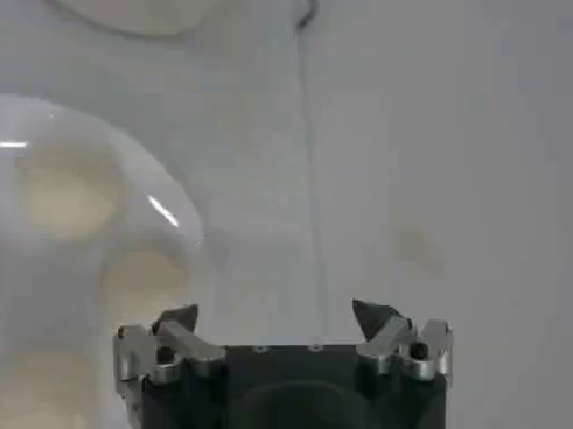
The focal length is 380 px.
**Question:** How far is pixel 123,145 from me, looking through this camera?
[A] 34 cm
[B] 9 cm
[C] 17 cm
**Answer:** A

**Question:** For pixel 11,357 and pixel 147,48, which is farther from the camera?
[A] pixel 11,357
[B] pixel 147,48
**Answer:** B

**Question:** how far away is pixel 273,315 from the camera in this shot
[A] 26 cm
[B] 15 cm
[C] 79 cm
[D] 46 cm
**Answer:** D

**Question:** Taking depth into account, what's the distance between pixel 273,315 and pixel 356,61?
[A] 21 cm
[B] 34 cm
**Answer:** B

